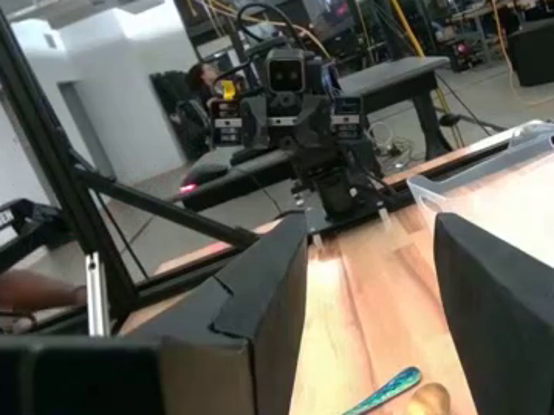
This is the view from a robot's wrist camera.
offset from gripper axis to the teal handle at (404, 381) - Right 4.7 centimetres, then down 26.2 centimetres
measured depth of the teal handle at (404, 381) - 40.0 centimetres
